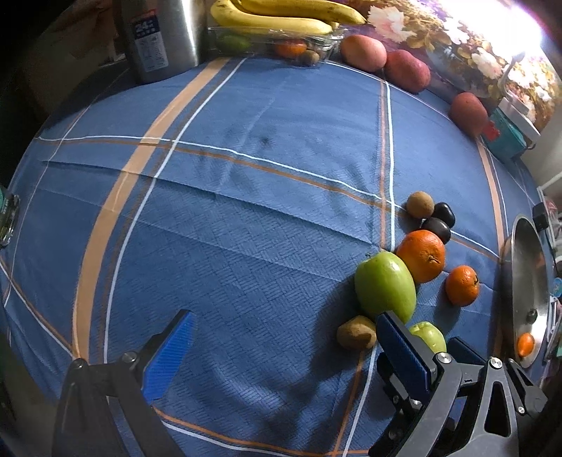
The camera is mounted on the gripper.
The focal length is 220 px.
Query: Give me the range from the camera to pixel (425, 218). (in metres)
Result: About 0.155 metres from the camera.
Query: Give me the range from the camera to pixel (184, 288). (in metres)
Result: About 0.132 metres from the camera.
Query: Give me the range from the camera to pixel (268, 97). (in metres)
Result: About 0.187 metres from the camera.
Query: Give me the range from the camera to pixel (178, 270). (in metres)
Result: About 0.134 metres from the camera.
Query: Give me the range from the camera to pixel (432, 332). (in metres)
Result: About 0.112 metres from the camera.
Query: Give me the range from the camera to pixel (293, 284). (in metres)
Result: About 0.140 metres from the camera.
